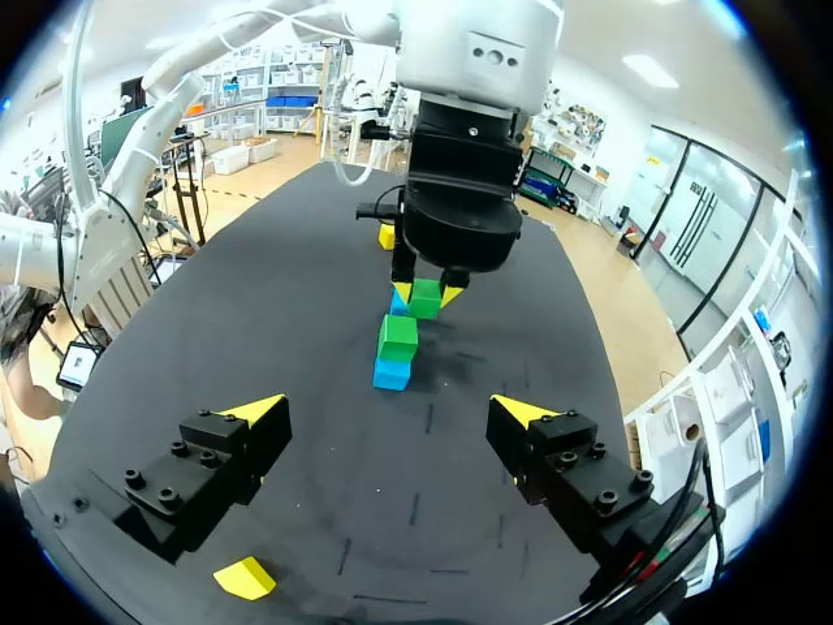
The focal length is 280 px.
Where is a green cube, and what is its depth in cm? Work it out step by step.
Pixel: (397, 335)
Endpoints: (397, 317), (397, 361)
Size in pixels = 361 - 317 = 44 px
Actual size ≈ 3.9 cm
Depth = focal length · actual size / size in pixels = 280 · 3.9 / 44 = 24.8 cm
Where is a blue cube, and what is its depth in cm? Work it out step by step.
Pixel: (392, 376)
Endpoints: (373, 372), (408, 377)
Size in pixels = √((408 - 373)² + (377 - 372)²) = 35 px
Actual size ≈ 3.2 cm
Depth = focal length · actual size / size in pixels = 280 · 3.2 / 35 = 25.6 cm
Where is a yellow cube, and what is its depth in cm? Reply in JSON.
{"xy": [385, 233], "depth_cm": 41.4}
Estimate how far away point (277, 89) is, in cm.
305.2
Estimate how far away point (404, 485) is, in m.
0.195
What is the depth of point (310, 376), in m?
0.251
